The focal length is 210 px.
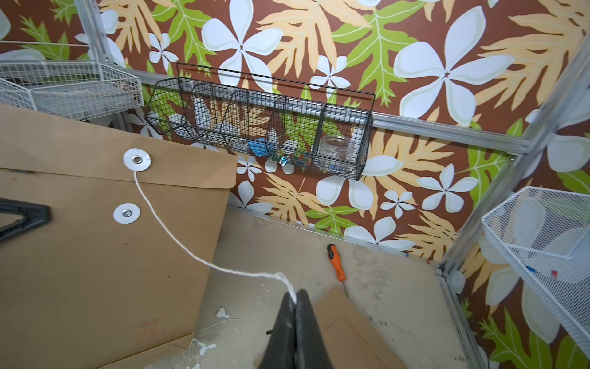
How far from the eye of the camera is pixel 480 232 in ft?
1.941

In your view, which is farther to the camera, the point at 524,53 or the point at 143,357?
the point at 524,53

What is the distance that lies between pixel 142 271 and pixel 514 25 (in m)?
0.753

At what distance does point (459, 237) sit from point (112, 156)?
2.724 ft

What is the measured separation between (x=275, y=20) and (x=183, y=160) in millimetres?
431

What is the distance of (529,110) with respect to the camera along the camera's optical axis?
463 mm

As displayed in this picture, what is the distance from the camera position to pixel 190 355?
406 millimetres

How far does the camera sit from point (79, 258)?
215 mm

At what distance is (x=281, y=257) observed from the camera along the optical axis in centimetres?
61.9

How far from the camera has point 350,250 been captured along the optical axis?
0.674 m

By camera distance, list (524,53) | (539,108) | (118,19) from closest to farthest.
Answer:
(524,53) → (539,108) → (118,19)

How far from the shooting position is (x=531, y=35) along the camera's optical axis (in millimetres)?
408

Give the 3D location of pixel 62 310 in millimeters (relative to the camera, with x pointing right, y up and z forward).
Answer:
(-246, -125, 219)

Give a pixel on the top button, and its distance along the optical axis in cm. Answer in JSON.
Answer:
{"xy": [137, 160], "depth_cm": 22.5}

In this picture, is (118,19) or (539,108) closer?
(539,108)

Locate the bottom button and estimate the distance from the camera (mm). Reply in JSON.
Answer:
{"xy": [127, 213], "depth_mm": 230}

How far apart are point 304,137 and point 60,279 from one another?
540mm

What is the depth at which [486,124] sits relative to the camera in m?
0.493

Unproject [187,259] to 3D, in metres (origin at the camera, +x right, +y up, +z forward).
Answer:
(-0.147, -0.099, 0.288)
